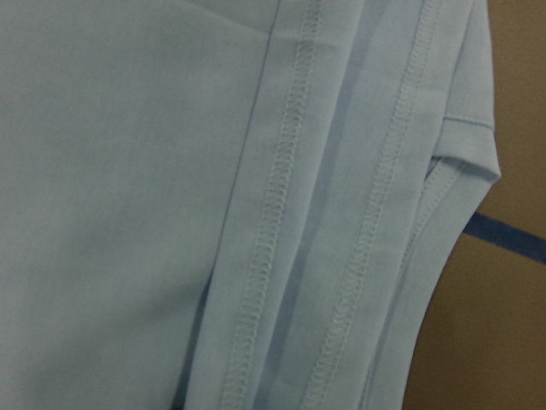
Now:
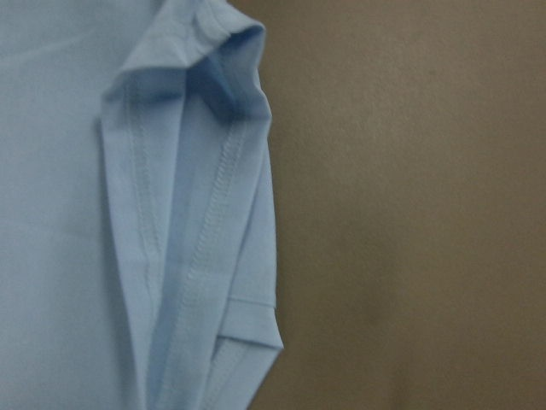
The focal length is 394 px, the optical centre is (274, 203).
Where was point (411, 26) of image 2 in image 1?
out of view
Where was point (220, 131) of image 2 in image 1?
out of view
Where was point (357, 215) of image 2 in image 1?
out of view
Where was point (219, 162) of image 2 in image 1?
out of view
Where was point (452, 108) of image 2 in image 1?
out of view
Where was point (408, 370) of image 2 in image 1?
out of view
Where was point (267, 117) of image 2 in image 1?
out of view
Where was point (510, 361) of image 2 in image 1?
out of view
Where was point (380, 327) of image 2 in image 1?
out of view
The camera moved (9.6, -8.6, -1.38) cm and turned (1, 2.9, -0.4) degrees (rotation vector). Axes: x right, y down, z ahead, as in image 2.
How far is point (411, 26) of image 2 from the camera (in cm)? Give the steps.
Same point in image 1: out of view, so can't triangulate
Estimated depth ~ 22.4 cm
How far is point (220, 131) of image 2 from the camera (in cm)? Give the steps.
Same point in image 1: out of view, so can't triangulate
Estimated depth ~ 19.4 cm
